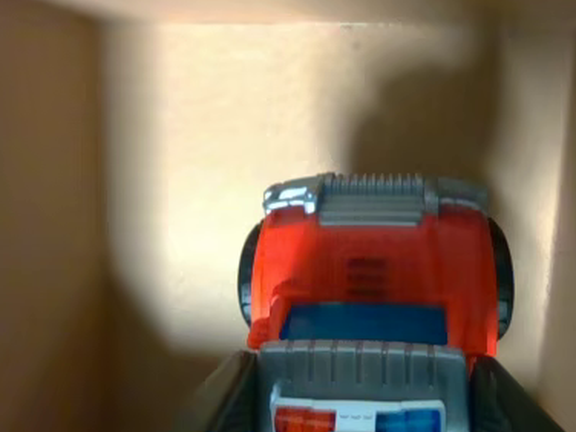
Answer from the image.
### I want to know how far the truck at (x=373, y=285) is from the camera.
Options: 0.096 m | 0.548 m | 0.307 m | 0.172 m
0.096 m

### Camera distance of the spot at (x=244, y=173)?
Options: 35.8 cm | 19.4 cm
19.4 cm

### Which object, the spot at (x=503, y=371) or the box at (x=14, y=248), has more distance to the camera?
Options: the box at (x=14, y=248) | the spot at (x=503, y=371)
the box at (x=14, y=248)

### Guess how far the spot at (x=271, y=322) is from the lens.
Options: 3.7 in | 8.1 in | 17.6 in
3.7 in

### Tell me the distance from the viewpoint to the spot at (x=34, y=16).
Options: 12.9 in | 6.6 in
6.6 in

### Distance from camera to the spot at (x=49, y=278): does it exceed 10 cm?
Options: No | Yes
Yes

